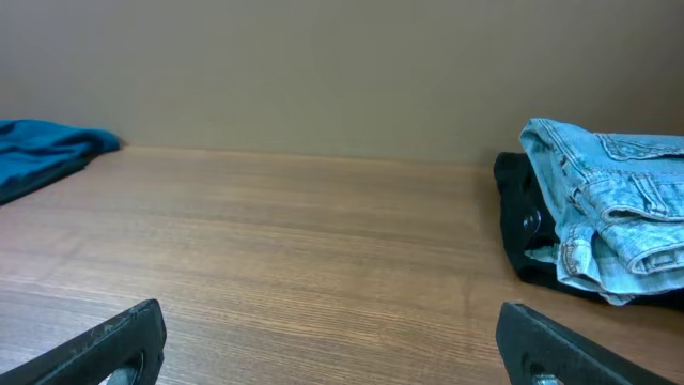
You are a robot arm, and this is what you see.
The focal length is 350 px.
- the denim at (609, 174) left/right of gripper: right
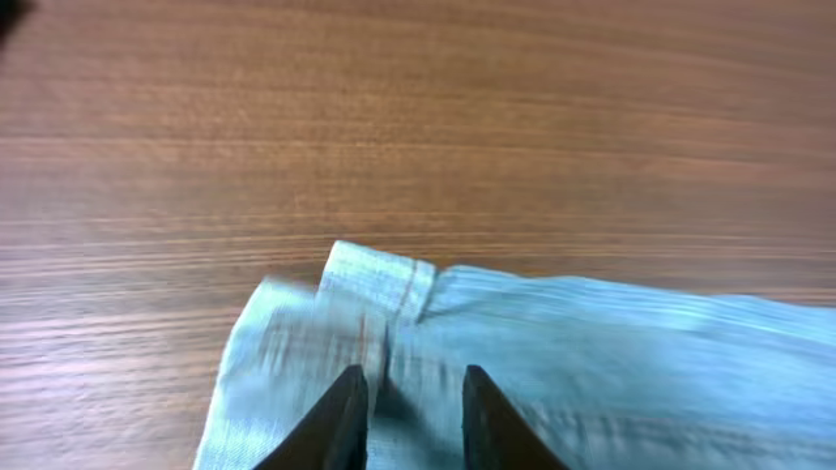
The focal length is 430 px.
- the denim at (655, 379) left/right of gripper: right
